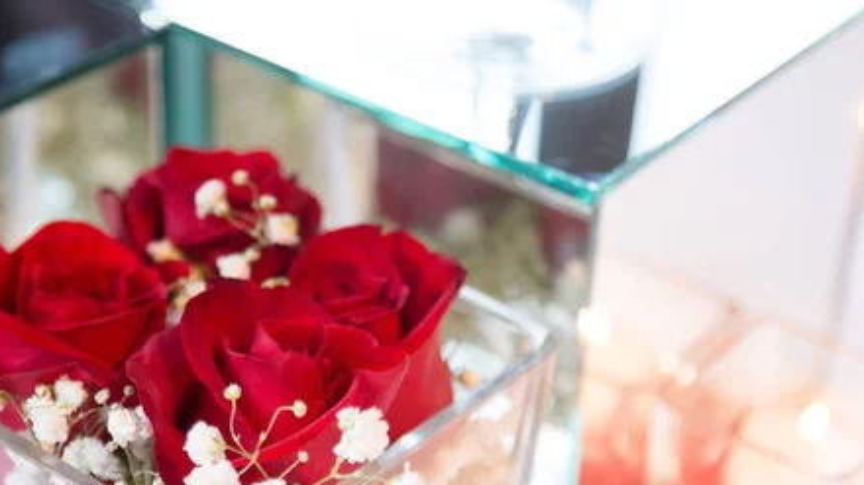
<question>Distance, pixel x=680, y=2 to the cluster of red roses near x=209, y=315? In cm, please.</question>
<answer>approx. 18.1 centimeters</answer>
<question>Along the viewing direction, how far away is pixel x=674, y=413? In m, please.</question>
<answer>approx. 0.587 meters</answer>
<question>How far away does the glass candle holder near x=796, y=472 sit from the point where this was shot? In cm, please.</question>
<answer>approx. 56.1 centimeters</answer>
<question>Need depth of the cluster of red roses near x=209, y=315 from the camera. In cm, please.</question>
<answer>approx. 44.8 centimeters</answer>
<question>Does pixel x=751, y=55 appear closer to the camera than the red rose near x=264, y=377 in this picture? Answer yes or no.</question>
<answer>no</answer>
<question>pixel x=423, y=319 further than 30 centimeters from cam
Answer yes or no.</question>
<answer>yes</answer>
